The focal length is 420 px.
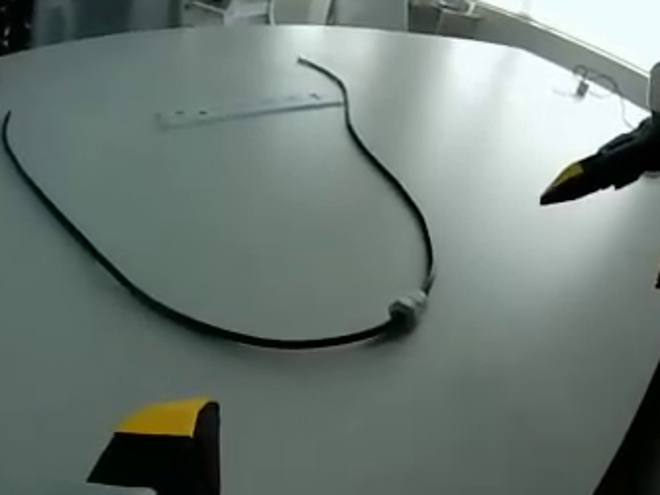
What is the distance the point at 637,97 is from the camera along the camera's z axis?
1.784m

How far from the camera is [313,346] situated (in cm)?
27.8

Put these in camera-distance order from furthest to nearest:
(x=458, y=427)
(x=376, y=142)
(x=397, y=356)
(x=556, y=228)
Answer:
(x=376, y=142)
(x=556, y=228)
(x=397, y=356)
(x=458, y=427)

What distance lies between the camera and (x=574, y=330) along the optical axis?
0.316 m

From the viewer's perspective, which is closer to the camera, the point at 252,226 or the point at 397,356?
the point at 397,356

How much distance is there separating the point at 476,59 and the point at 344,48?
53.6cm

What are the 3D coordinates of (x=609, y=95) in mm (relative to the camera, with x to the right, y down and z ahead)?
(1196, -681, 1431)

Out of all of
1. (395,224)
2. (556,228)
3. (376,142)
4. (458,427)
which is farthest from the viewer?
(376,142)

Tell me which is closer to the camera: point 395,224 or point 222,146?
point 395,224

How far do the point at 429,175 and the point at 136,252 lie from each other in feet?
1.150

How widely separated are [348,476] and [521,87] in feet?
3.829

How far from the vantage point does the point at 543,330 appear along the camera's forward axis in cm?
31.4

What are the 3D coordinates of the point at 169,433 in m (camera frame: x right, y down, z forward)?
(-0.041, 0.043, 0.088)

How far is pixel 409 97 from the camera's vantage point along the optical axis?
74.3cm

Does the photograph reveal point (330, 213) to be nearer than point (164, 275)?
No

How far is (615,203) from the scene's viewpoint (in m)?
0.540

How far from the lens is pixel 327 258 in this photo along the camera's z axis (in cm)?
35.7

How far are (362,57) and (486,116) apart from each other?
0.364 m

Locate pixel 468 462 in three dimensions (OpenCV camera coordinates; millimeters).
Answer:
(76, 134, 221)

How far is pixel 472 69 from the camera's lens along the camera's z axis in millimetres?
1100

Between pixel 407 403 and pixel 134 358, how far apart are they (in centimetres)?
18.4

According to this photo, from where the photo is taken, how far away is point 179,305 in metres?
0.294

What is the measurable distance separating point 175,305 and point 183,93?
1.403 feet
